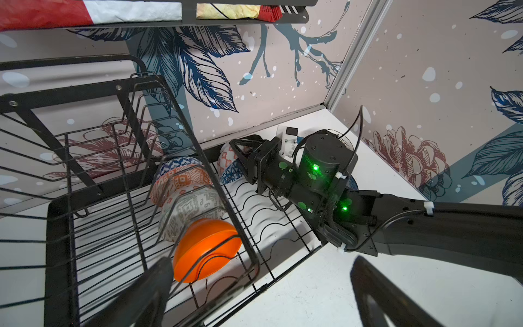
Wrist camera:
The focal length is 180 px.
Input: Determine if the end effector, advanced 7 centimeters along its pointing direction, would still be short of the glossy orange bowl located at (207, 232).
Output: yes
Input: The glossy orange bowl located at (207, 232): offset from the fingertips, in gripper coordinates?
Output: left 3.0 inches; down 4.9 inches; forward 5.4 inches
